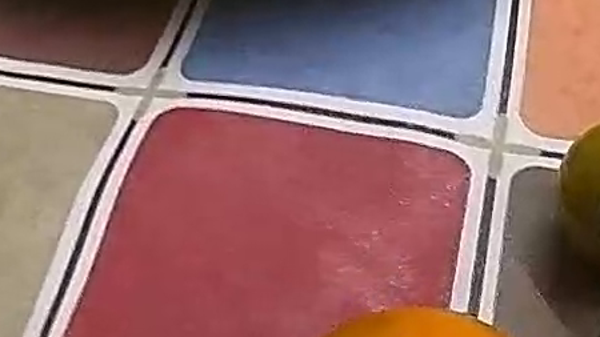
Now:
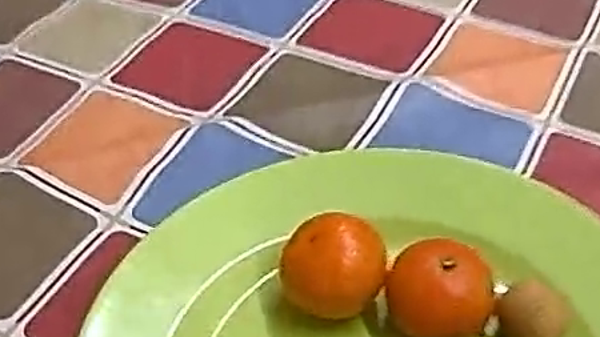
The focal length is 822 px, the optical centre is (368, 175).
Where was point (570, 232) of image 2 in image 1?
out of view
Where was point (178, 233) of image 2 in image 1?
out of view
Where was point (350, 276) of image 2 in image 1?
out of view
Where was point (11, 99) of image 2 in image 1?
out of view
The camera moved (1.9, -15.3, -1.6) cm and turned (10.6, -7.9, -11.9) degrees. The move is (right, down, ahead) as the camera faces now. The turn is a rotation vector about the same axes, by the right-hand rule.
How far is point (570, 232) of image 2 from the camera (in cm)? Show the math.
In image 1: out of view, so can't triangulate
Depth by eye ≈ 32.4 cm
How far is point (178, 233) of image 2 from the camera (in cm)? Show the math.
In image 1: out of view, so can't triangulate
Depth by eye ≈ 32.1 cm
